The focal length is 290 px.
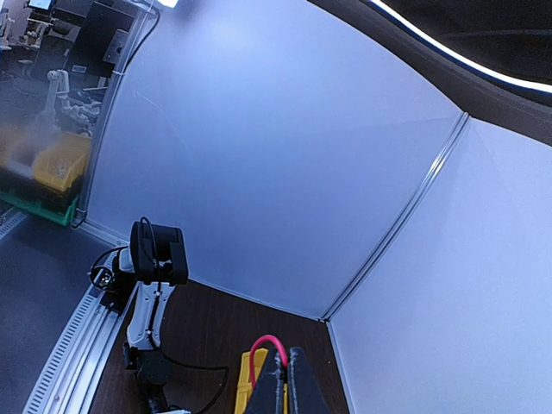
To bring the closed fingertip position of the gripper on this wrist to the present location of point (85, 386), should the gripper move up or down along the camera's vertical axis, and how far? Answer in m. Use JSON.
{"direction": "down", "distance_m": 0.337}

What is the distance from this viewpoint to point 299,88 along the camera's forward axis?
76.4 centimetres

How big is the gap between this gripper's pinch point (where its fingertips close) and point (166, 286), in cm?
42.3

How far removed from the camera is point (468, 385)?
0.482 m

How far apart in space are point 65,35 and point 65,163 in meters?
0.381

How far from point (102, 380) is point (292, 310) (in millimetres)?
737

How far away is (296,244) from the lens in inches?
38.54

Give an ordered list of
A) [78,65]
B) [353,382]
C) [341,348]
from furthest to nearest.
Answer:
[341,348] > [353,382] > [78,65]

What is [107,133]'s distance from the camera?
29.81 inches

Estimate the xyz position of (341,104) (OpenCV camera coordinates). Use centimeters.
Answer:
(17.4, -28.7, 79.3)

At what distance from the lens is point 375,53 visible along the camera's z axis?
733 mm

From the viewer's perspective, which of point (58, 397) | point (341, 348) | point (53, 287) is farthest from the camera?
point (341, 348)

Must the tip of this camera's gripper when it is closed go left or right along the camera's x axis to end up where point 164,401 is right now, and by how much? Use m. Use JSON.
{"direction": "left", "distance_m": 0.225}

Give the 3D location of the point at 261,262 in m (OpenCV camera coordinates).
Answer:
(-0.064, 0.198, 0.998)

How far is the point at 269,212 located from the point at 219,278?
0.307m

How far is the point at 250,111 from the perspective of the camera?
0.781m

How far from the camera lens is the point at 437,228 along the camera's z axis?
80.1 cm

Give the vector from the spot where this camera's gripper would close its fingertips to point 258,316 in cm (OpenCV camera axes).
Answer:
(-7.6, 32.5, 85.3)

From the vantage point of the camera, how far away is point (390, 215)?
38.02 inches

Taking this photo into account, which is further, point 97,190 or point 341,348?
point 341,348

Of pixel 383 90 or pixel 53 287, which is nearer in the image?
pixel 53 287

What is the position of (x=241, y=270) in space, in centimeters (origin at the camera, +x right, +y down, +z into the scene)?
(-13.7, 22.8, 100.5)

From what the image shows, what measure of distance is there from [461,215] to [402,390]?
52.0cm

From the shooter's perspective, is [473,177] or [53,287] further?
[473,177]

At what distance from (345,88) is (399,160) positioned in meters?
0.295

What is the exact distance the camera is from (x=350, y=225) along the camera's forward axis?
967 millimetres

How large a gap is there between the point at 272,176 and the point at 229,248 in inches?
11.41
